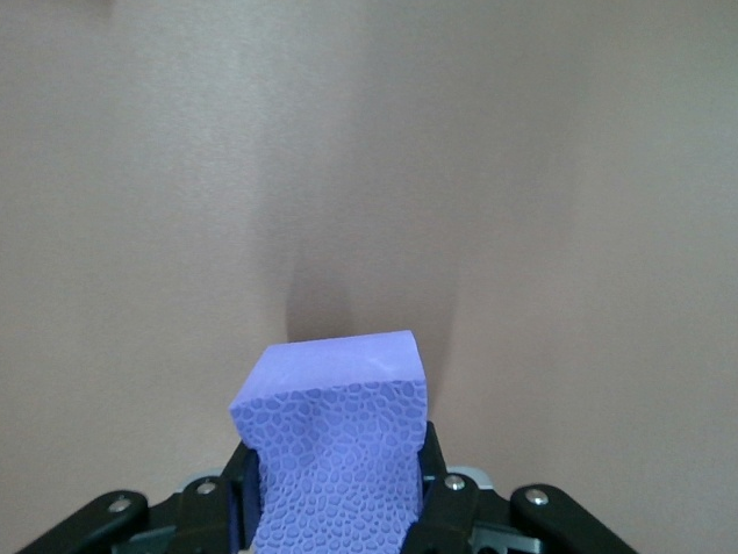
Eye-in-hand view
Query: What is the depth value of the spot at column 606, row 94?
Result: around 21.2 centimetres
Query: What's the distance from my viewpoint to the spot at column 104, row 199?
Result: around 19.8 centimetres
Query: How far into the scene is the spot at column 378, row 45, counting from the camera?
Result: around 20.3 centimetres
Query: Report the depth value at the spot at column 435, row 378.
Result: around 21.4 centimetres
Query: How far is the spot at column 690, row 426 from where the picture was taken?
Result: around 22.4 centimetres
Query: Using depth, how far is the spot at column 104, row 199 from the spot at column 378, row 45?
Result: around 14.0 centimetres
